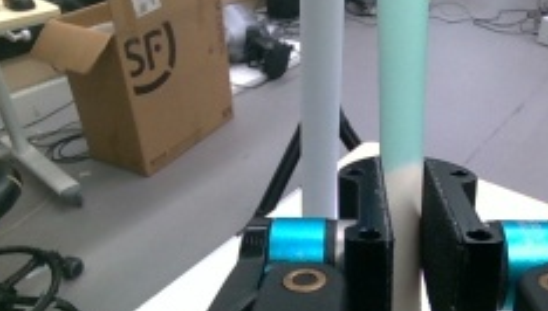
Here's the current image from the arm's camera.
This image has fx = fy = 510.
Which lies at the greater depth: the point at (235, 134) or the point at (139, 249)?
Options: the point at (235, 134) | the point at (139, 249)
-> the point at (235, 134)
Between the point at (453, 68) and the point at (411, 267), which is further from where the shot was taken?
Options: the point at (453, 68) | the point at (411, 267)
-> the point at (453, 68)
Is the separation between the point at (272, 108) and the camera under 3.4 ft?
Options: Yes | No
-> No
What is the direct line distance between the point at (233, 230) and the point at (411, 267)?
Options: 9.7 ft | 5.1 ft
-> 5.1 ft
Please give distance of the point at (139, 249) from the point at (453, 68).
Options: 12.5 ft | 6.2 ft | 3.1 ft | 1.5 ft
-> 6.2 ft
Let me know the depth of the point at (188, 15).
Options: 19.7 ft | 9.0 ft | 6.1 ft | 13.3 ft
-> 6.1 ft
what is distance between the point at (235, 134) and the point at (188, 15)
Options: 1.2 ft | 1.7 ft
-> 1.7 ft
